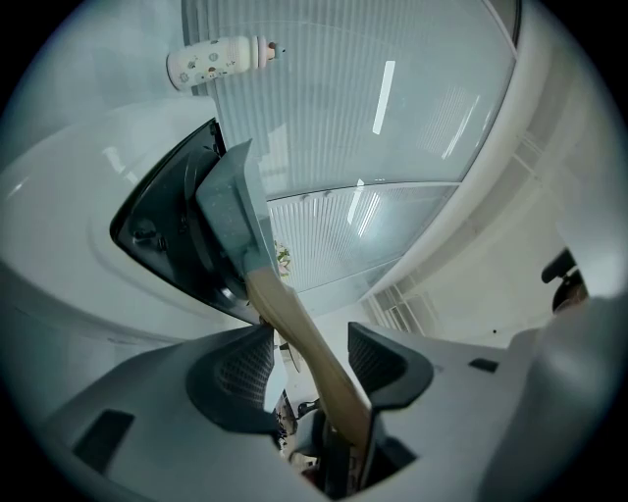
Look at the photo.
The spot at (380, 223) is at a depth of 951 millimeters.
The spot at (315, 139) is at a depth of 413 millimeters.
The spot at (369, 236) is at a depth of 1056 millimeters.
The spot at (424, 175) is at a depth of 689 millimeters.
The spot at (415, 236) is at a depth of 1425 millimeters.
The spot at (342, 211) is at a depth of 731 millimeters.
